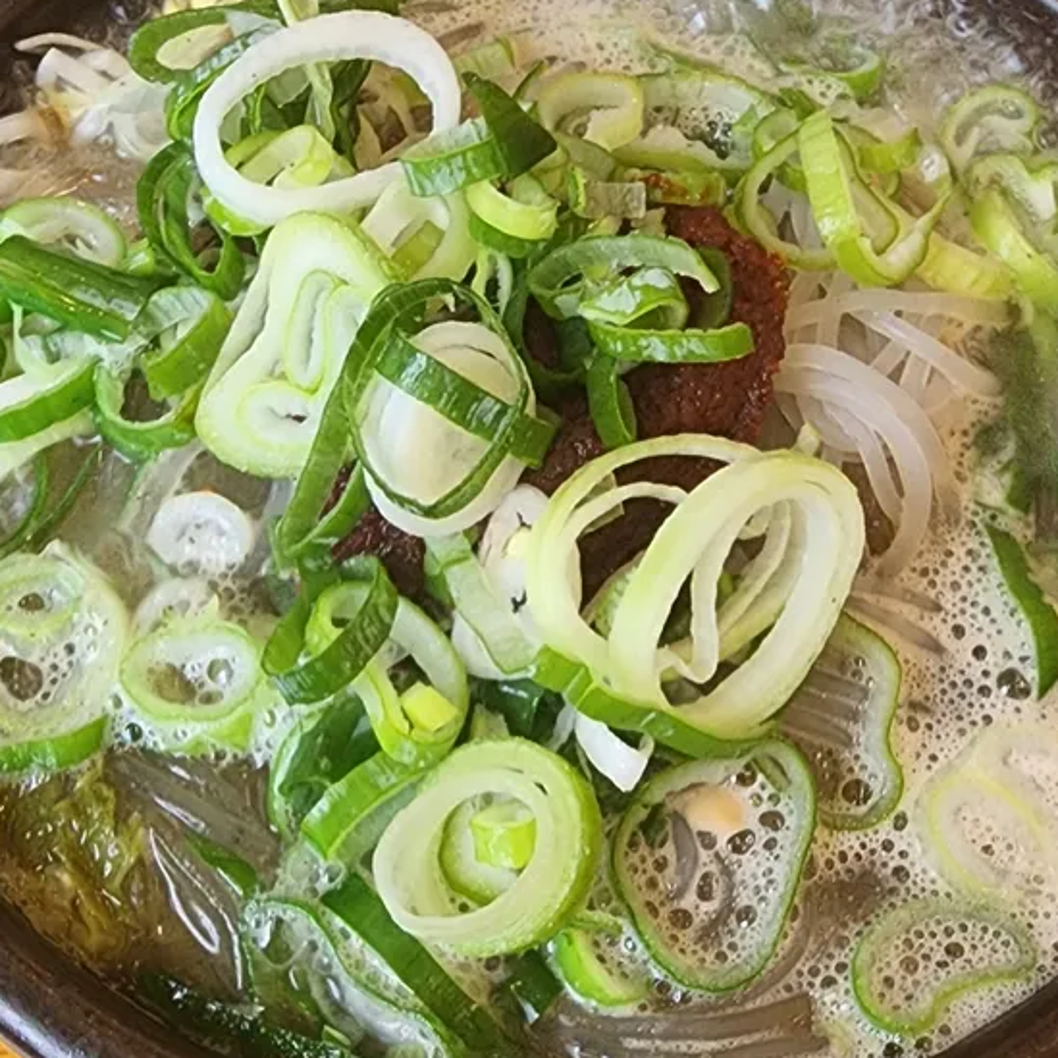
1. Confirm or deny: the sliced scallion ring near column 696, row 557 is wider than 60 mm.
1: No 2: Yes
1
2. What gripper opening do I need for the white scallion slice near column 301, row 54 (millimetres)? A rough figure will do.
30 mm
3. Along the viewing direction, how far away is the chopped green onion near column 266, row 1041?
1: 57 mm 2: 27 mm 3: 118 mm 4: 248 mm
4
